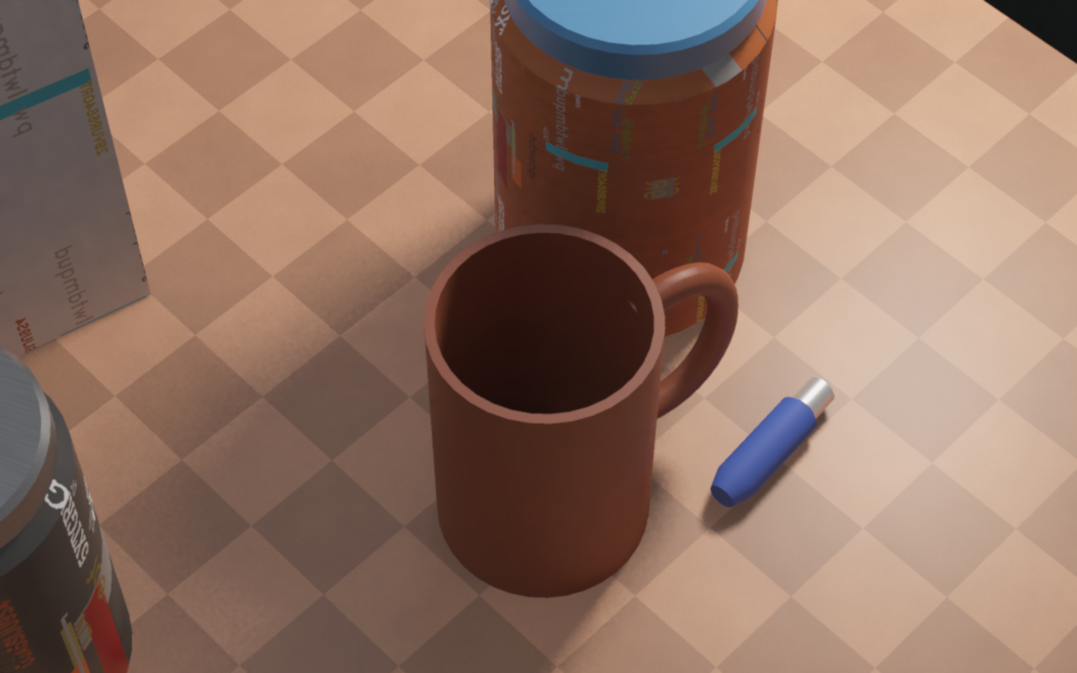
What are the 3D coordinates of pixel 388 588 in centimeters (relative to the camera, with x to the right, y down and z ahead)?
(-4.7, 8.0, 71.0)

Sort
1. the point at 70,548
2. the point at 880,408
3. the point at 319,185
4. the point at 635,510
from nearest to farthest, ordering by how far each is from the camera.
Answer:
the point at 70,548 → the point at 635,510 → the point at 880,408 → the point at 319,185

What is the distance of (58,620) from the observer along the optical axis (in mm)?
622

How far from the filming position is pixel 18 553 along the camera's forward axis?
587mm

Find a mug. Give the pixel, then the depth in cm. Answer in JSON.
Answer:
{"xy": [549, 357], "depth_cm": 71.2}

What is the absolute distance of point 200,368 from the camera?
29.75 inches

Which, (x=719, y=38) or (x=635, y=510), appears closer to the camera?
(x=719, y=38)

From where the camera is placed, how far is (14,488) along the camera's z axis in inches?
22.72

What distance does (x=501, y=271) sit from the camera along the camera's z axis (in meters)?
0.669

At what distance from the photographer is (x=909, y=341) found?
0.762 m

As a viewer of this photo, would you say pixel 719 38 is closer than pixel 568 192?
Yes

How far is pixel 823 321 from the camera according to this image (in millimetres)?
767

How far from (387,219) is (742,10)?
0.624 feet

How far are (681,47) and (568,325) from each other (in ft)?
0.334

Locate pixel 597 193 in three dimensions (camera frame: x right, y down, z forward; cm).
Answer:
(1.8, -4.4, 68.8)

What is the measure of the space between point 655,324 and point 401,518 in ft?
0.427

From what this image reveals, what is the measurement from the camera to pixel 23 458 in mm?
582
